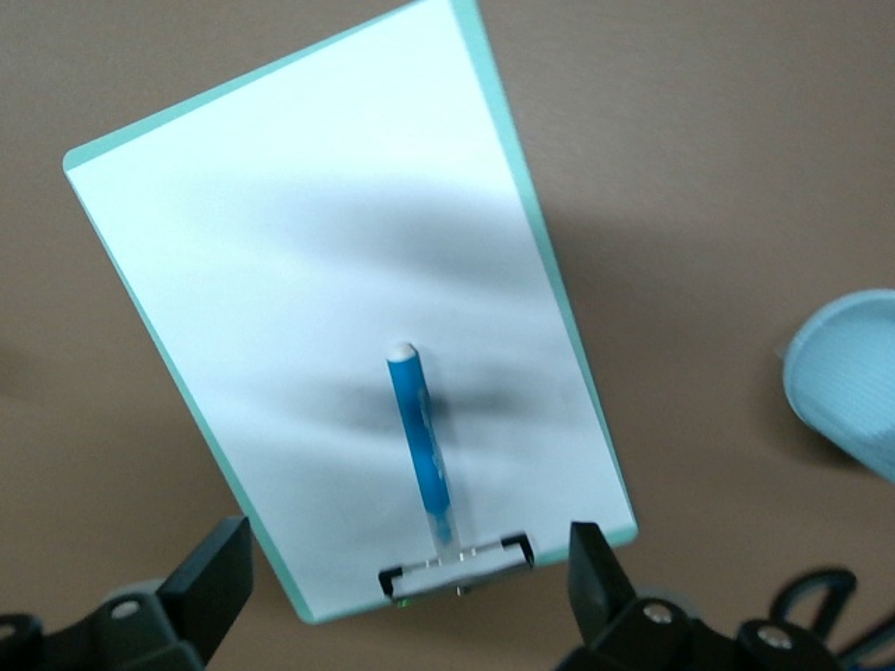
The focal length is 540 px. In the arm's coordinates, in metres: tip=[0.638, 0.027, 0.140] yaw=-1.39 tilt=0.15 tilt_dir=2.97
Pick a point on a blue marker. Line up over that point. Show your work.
Blue marker: pixel (406, 369)
Going straight down, the gripper lands at: (442, 381)
Error right in the picture ≈ -0.017 m
Error up in the picture ≈ 0.010 m
Picture right, in the arm's axes = (cos(yaw), sin(yaw)) = (cos(-1.39), sin(-1.39)) = (0.180, -0.984)
Picture up, in the arm's axes = (-sin(yaw), cos(yaw)) = (0.984, 0.180)
Move = error right × picture right + error up × picture up = -0.017 × (0.180, -0.984) + 0.010 × (0.984, 0.180) = (0.007, 0.019) m
Goal = tip + move = (0.638, 0.027) + (0.007, 0.019) = (0.645, 0.046) m
Length of the move = √(0.007² + 0.019²) = 0.02025 m
Lined up already (within 0.02 m)? 0.02025 ≥ 0.02, so no
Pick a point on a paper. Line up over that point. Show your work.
Paper: pixel (330, 208)
Going straight down, the gripper lands at: (442, 381)
Error right in the picture ≈ -0.055 m
Error up in the picture ≈ 0.092 m
Picture right, in the arm's axes = (cos(yaw), sin(yaw)) = (cos(-1.39), sin(-1.39)) = (0.180, -0.984)
Picture up, in the arm's axes = (-sin(yaw), cos(yaw)) = (0.984, 0.180)
Move = error right × picture right + error up × picture up = -0.055 × (0.180, -0.984) + 0.092 × (0.984, 0.180) = (0.081, 0.071) m
Goal = tip + move = (0.638, 0.027) + (0.081, 0.071) = (0.719, 0.098) m
Length of the move = √(0.081² + 0.071²) = 0.108 m
Lined up already (within 0.02 m)? 0.108 ≥ 0.02, so no
